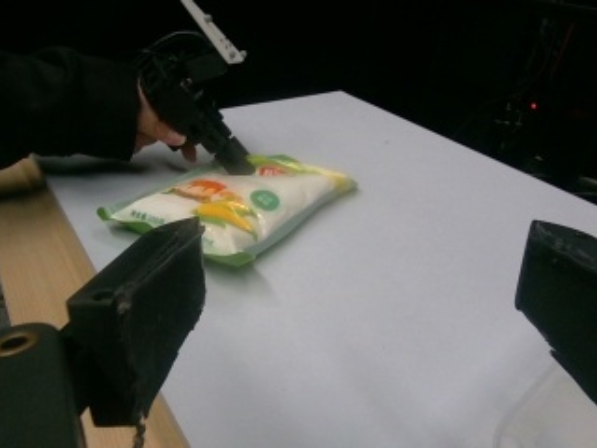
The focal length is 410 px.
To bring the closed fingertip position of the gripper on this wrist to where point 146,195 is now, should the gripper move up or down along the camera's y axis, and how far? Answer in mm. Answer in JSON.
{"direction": "up", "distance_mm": 33}

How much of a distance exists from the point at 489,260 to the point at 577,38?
83.28 inches

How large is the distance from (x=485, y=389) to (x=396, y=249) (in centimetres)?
14.4

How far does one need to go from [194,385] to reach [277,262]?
124 mm

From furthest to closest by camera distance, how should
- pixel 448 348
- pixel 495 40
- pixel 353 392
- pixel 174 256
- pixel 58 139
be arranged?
pixel 495 40 → pixel 58 139 → pixel 448 348 → pixel 353 392 → pixel 174 256

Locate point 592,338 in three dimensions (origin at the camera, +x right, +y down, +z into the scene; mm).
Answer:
(54, 21, 72)

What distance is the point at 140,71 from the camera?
0.378 meters

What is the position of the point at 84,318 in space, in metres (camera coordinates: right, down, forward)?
(-0.032, 0.014, 0.062)

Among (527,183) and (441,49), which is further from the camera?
(441,49)

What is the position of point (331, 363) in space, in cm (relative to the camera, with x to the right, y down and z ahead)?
(2.1, 9.0, 26.0)

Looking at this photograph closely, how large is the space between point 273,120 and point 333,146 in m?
0.114

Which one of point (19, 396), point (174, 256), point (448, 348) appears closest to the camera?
point (19, 396)

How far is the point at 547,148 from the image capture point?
2106 mm

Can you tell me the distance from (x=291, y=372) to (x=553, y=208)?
0.372m

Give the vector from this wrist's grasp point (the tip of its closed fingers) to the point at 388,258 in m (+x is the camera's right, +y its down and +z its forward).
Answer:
(0.065, 0.024, 0.242)

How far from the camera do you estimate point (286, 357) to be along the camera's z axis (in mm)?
262

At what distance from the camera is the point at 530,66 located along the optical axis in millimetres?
1972

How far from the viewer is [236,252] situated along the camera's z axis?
0.302 m

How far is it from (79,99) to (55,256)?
0.452 feet

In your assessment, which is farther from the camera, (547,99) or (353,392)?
(547,99)

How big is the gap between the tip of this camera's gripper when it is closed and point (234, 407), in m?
0.163

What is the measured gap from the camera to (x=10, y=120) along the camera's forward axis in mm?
346

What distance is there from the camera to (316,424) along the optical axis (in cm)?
22.6

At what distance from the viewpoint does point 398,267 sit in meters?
0.343

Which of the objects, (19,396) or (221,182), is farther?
(221,182)

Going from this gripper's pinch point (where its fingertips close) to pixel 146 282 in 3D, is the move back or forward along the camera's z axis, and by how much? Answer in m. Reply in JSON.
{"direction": "back", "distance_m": 0.043}

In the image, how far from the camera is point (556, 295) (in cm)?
8.1
